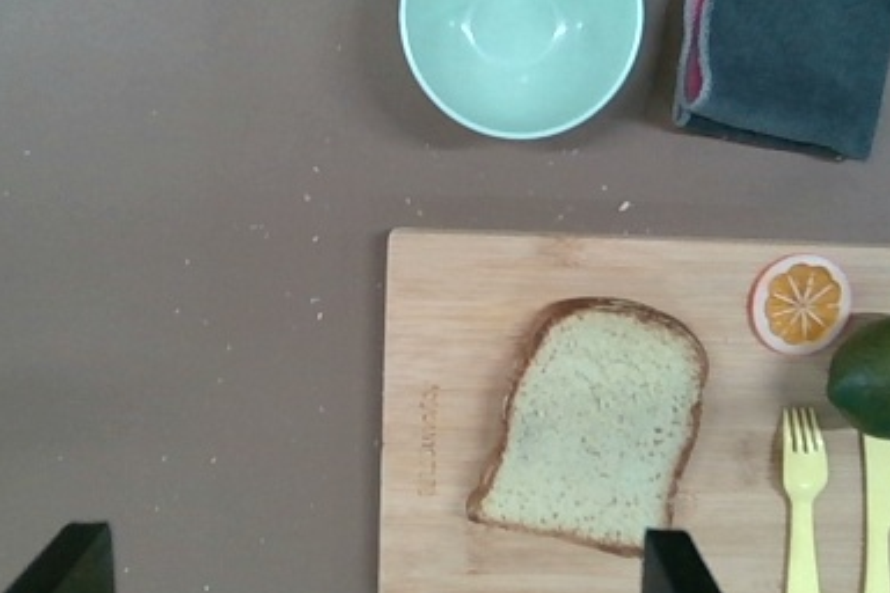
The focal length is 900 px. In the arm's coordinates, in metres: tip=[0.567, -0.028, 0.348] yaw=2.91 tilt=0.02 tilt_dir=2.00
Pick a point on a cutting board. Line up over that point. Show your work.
Cutting board: at (469, 290)
Spot straight below the gripper: (413, 252)
Error right in the image: about 0.031 m
Error up in the image: about -0.022 m
Image right, in the arm's axes = (cos(yaw), sin(yaw)) = (cos(2.91), sin(2.91)) = (-0.973, 0.230)
Image up, in the arm's axes = (-sin(yaw), cos(yaw)) = (-0.230, -0.973)
Move = error right * image right + error up * image up = 0.031 * (-0.973, 0.230) + (-0.022) * (-0.230, -0.973) = (-0.025, 0.029) m
Goal = tip + move = (0.567, -0.028) + (-0.025, 0.029) = (0.542, 0.001) m
Distance to move = sqrt((-0.025)^2 + 0.029^2) = 0.038 m
Already lined up (within 0.02 m)? 0.038 >= 0.02, so no
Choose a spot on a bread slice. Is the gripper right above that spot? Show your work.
Bread slice: at (603, 406)
Spot straight below the gripper: (413, 252)
Error right in the image: about 0.105 m
Error up in the image: about -0.087 m
Image right, in the arm's axes = (cos(yaw), sin(yaw)) = (cos(2.91), sin(2.91)) = (-0.973, 0.230)
Image up, in the arm's axes = (-sin(yaw), cos(yaw)) = (-0.230, -0.973)
Move = error right * image right + error up * image up = 0.105 * (-0.973, 0.230) + (-0.087) * (-0.230, -0.973) = (-0.082, 0.109) m
Goal = tip + move = (0.567, -0.028) + (-0.082, 0.109) = (0.485, 0.081) m
Distance to move = sqrt((-0.082)^2 + 0.109^2) = 0.136 m
Lined up (within 0.02 m)? 0.136 >= 0.02, so no
